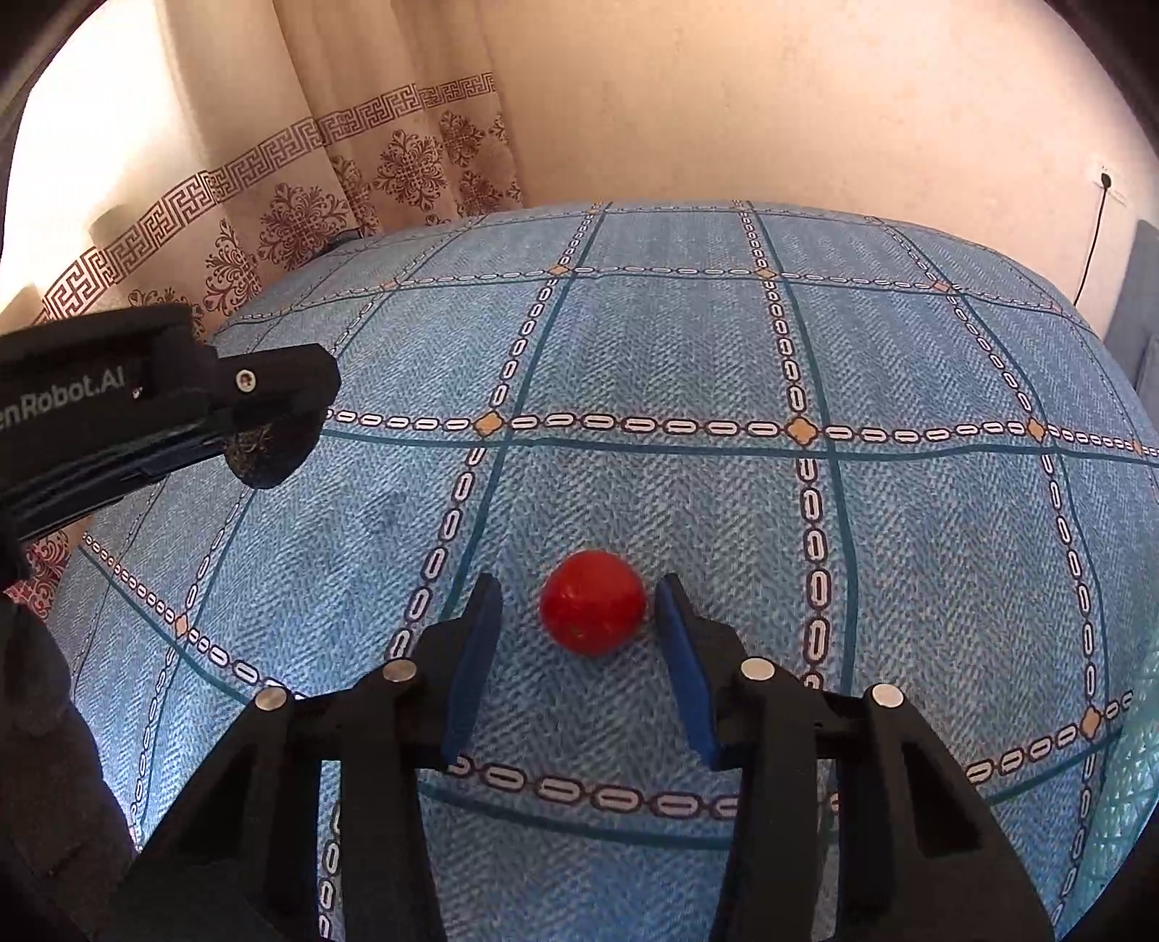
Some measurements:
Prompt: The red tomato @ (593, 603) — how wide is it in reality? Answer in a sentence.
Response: To grasp the red tomato @ (593, 603), the gripper must open about 2.8 cm.

